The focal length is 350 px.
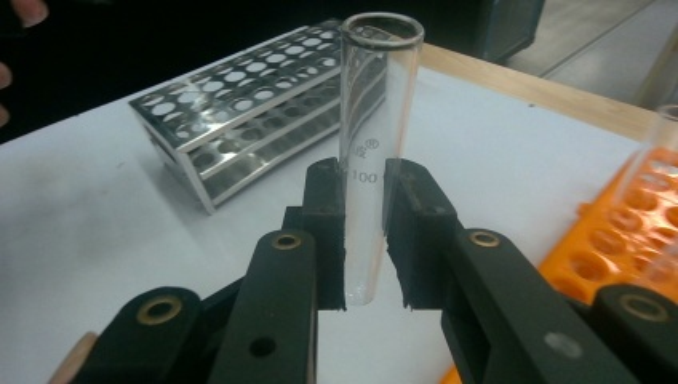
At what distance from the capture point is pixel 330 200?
8.3cm

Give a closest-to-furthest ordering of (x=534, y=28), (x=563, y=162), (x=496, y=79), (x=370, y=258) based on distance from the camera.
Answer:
(x=370, y=258)
(x=563, y=162)
(x=496, y=79)
(x=534, y=28)

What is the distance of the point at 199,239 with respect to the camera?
28.1 centimetres

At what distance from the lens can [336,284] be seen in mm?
81

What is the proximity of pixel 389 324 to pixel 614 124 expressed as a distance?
34.4 cm

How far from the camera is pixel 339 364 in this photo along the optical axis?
0.668 feet

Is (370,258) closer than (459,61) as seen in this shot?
Yes

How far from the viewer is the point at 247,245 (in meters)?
0.272

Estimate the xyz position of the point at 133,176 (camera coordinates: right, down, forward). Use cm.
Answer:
(-20.4, -1.5, 34.5)

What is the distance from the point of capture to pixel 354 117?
0.075m

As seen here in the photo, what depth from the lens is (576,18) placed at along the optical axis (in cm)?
223.1

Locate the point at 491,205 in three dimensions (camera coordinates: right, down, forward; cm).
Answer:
(12.3, 1.1, 27.9)

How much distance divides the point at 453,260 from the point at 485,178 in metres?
0.250

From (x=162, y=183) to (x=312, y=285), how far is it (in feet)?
1.053

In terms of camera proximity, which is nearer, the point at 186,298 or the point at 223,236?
the point at 186,298

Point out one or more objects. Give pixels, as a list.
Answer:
- clear glass test tube [376,152]

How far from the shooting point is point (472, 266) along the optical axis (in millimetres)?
66

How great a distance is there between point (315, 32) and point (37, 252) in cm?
32.9
